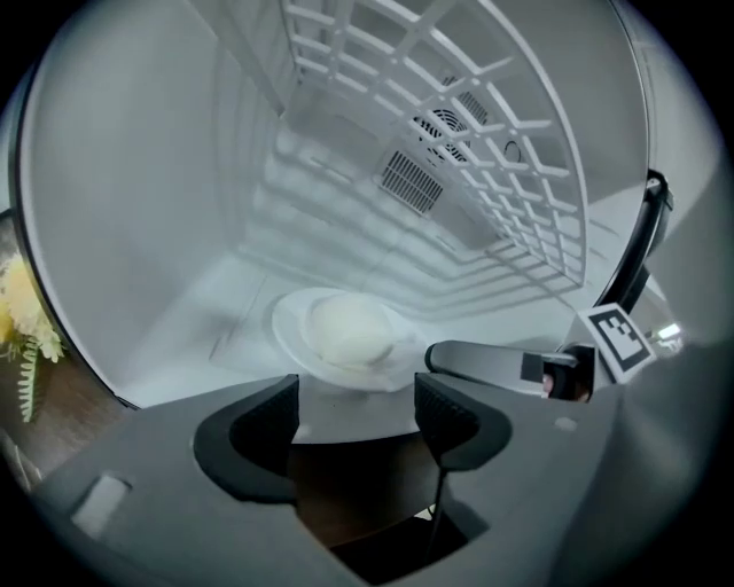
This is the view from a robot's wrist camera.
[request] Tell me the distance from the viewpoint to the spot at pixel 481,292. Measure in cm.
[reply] Along the camera's viewing axis, the spot at pixel 481,292 is 25.9 cm out.
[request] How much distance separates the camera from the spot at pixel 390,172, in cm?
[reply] The spot at pixel 390,172 appears at a camera distance of 19.5 cm.
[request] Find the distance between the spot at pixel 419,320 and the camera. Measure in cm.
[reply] The depth of the spot at pixel 419,320 is 30.8 cm.
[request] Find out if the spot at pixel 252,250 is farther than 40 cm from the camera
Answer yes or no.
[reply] no
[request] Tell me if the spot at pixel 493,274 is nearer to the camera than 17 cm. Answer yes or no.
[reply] no
